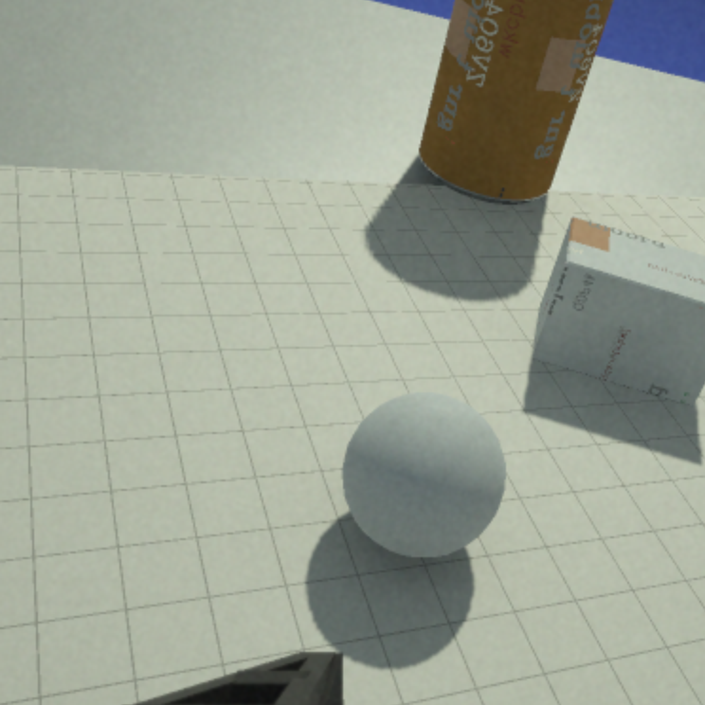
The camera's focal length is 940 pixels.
Q1. To center the box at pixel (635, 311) on the gripper's axis, what sideways and vertical motion is required in centimetres?
A1. right by 3.7 cm; up by 2.7 cm

Q2. To center the spot at pixel (501, 253) on the gripper's axis, what sideways and vertical motion is required in centimetres?
A2. left by 0.7 cm; up by 4.4 cm

Q3. The ball is on the left or the right of the end effector?
A3. left

Q4. How far left or right of the fingertips is the spot at pixel (249, 433) in centimetres?
A4. left by 8.3 cm

Q5. Tell me how much farther the gripper must advance to line up with the box. (Unit: centimetres)
A5. roughly 20.8 cm

Q6. What's the forward offset of the ball from the fingertips along the tool axis in centimetres?
A6. roughly 10.7 cm

Q7. if the hand moves 20 cm straight ahead, does it still fall short of the can
Write 1 for yes and 0 for no.
A7. 1

